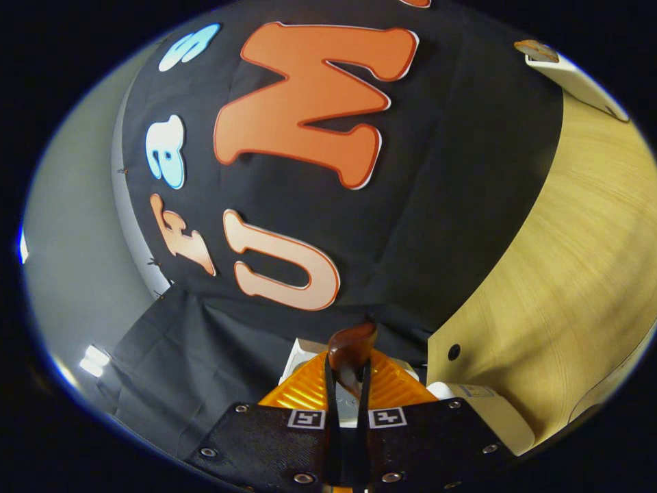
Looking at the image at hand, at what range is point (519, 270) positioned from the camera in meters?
0.323

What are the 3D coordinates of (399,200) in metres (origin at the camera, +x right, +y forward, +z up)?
(0.109, 0.322, 0.081)

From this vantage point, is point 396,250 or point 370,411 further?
point 396,250

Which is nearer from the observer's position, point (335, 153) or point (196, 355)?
point (335, 153)

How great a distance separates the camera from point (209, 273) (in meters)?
0.654

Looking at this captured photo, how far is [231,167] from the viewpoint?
36.1 centimetres

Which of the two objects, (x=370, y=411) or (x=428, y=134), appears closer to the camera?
(x=370, y=411)

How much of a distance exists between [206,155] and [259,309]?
0.551 metres

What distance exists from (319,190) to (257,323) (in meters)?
0.675

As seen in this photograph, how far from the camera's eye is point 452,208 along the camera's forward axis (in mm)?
307

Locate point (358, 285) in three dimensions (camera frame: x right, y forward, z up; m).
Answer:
(0.062, 0.449, -0.092)

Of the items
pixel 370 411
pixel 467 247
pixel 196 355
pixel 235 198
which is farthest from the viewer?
pixel 196 355

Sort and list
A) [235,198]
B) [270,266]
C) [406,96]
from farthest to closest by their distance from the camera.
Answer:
[270,266] → [235,198] → [406,96]

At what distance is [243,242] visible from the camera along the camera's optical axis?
474mm

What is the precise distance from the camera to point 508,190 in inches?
10.38

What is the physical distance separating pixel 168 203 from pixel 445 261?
742 mm

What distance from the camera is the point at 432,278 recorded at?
400mm

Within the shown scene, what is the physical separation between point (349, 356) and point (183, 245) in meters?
0.722

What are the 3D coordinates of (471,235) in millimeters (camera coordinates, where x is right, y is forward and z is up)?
(249, 325, 23)

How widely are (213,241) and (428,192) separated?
0.517m

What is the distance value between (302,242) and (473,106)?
40.3 centimetres

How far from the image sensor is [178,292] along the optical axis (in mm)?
972

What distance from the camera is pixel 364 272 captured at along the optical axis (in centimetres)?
42.3
